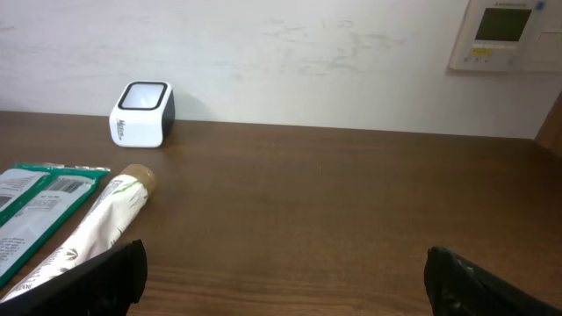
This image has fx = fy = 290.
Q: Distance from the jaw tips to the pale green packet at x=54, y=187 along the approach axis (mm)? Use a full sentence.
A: The forward distance from the fingertips along the tool axis to the pale green packet at x=54, y=187 is 246 millimeters.
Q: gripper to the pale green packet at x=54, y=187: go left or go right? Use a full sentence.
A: Relative to the end effector, the pale green packet at x=54, y=187 falls on the left.
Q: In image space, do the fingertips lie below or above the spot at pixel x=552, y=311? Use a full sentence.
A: In the picture, the fingertips are above the spot at pixel x=552, y=311.
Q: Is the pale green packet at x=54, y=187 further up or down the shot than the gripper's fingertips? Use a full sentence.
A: The pale green packet at x=54, y=187 is further up in the shot.
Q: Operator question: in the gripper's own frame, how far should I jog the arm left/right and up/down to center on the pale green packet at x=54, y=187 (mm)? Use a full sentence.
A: Move the gripper 297 millimeters to the left and 119 millimeters down.
